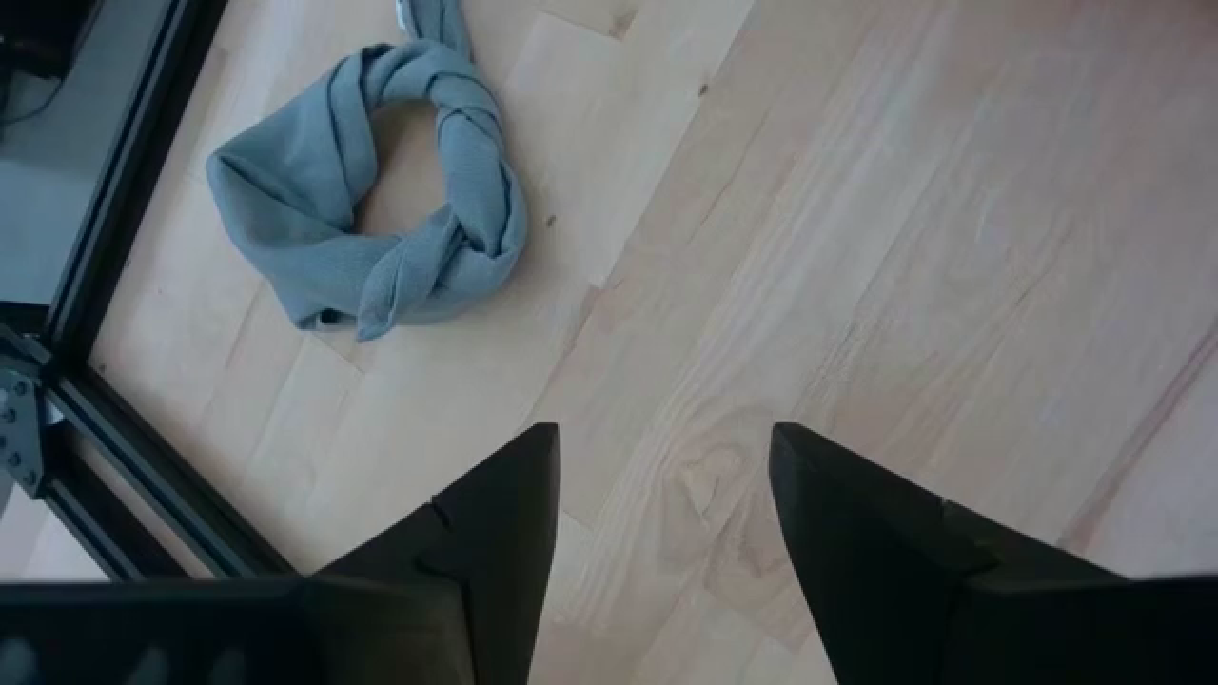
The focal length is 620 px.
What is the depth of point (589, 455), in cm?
26.5
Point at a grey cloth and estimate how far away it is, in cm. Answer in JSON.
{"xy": [294, 170], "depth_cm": 29.8}
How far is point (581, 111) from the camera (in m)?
0.272
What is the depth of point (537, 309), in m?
0.276
